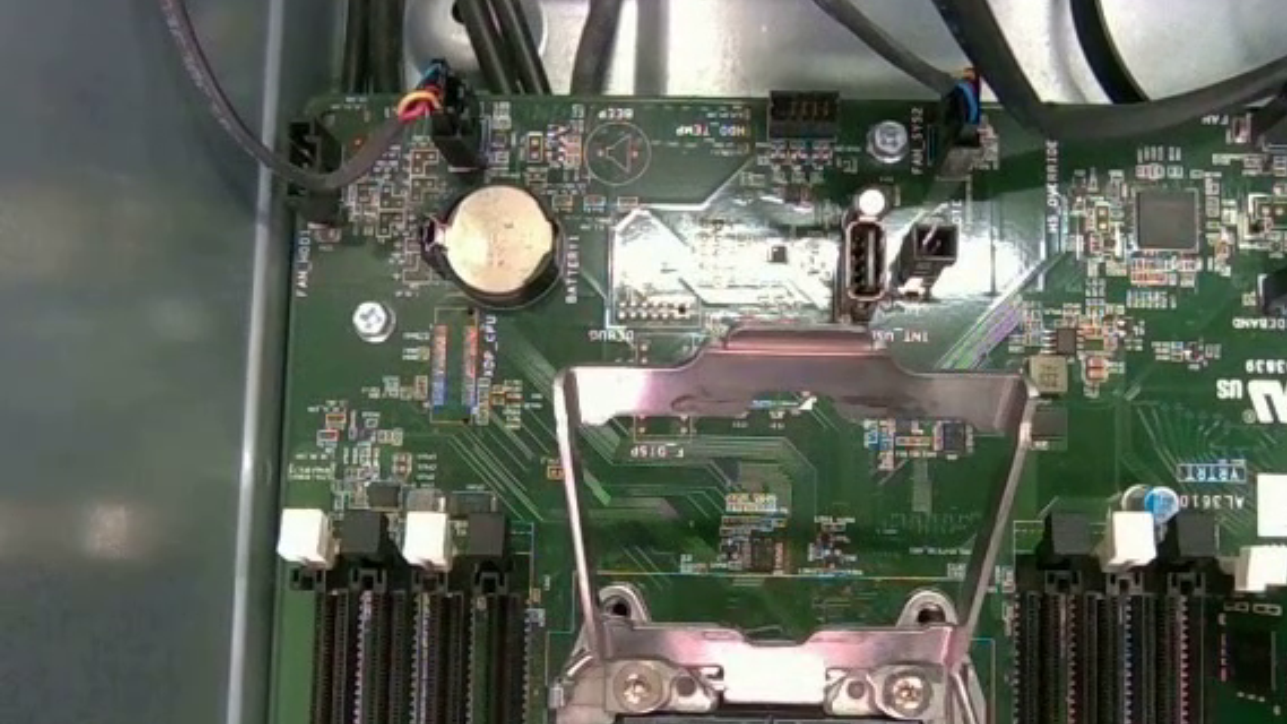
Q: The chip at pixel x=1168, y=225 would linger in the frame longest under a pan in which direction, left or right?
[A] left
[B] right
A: B
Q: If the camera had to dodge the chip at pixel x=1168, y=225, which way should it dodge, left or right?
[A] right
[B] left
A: B
